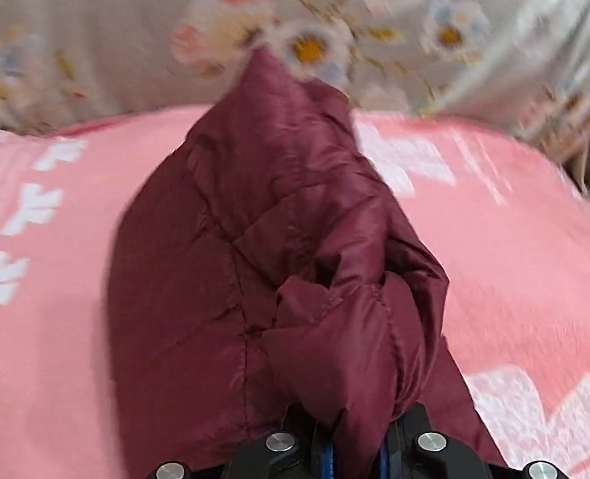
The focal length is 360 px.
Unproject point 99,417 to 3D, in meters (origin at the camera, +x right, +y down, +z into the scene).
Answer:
(-0.176, 0.141, 0.245)

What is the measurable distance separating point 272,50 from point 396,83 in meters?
0.279

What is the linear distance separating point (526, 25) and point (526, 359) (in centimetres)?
70.3

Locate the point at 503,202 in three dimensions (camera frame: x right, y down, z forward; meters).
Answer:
(0.382, -0.079, 0.585)

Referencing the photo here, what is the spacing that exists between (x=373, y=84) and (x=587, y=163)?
68.3 centimetres

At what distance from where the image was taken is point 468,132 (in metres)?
0.754

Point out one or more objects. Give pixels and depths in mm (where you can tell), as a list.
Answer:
- maroon jacket [266,255]
- pink blanket [531,267]: 447 mm

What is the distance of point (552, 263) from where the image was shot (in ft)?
1.513

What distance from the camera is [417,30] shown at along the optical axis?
0.601 m

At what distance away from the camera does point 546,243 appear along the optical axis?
502 mm

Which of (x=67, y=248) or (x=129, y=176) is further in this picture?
(x=129, y=176)

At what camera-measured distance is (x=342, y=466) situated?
0.244ft

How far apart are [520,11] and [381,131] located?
0.430 metres

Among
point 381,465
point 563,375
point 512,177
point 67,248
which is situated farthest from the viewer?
point 512,177

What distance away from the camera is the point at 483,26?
0.586 metres

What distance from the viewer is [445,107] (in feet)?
2.391

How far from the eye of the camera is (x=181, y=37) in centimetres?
52.9

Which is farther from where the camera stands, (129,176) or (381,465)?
(129,176)
